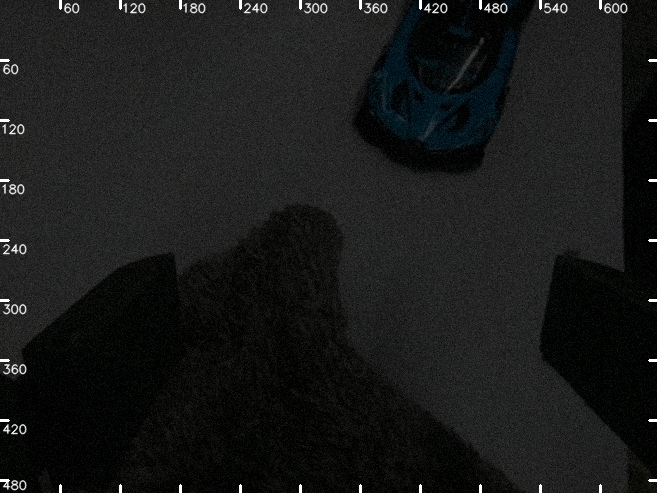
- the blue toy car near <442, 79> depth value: 220 mm
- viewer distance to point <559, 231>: 213 mm
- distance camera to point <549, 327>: 96 mm
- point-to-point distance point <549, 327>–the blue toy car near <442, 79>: 160 mm
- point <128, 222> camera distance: 198 mm
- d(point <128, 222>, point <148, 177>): 25 mm
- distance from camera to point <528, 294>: 196 mm
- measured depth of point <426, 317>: 188 mm
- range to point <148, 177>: 210 mm
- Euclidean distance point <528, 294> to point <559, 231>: 40 mm
